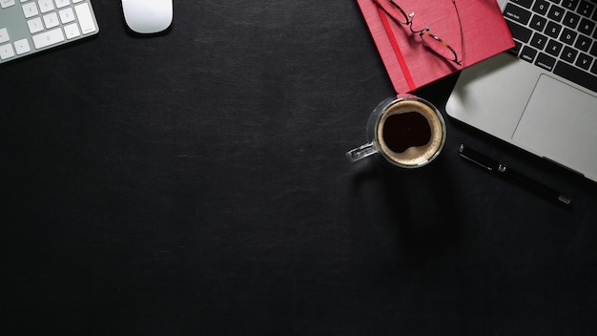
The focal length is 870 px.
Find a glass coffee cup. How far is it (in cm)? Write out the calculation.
Position in the image: (403, 133)
Endpoints: (346, 153), (443, 121)
Size in pixels = sqrt((443 - 346)^2 + (153 - 121)^2) = 102 px
True size: about 11.0 cm
Distance from the camera = focal length * true size / size in pixels = 870 * 11.0 / 102 = 93.8 cm
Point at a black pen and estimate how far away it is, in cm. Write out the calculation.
Position in the image: (510, 174)
Endpoints: (460, 149), (570, 201)
Size in pixels = sqrt((570 - 460)^2 + (201 - 149)^2) = 122 px
True size: about 13.6 cm
Distance from the camera = focal length * true size / size in pixels = 870 * 13.6 / 122 = 97.0 cm
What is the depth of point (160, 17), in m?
0.94
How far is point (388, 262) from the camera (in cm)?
96.8
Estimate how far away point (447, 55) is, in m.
0.94
